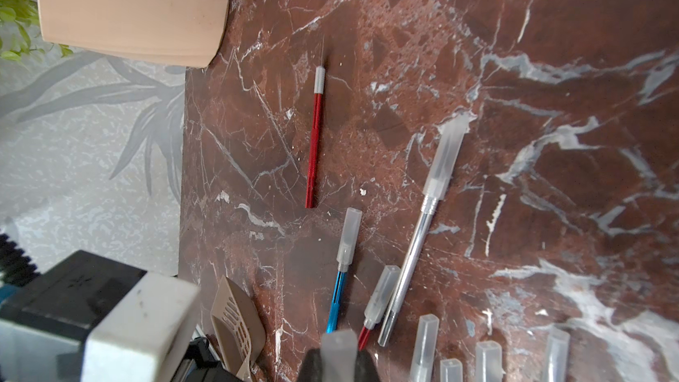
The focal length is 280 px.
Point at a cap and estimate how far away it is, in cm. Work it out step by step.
Location: (378, 301)
Endpoints: (367, 328), (393, 265)
Span in the image = √((393 − 367)² + (328 − 265)²) = 68 px
Real span ≈ 5.0 cm
Distance = focal length × real span / span in the image = 280 × 5.0 / 68 = 20.6 cm
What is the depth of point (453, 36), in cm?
16.0
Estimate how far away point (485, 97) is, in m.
0.15
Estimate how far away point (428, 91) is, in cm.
17.2
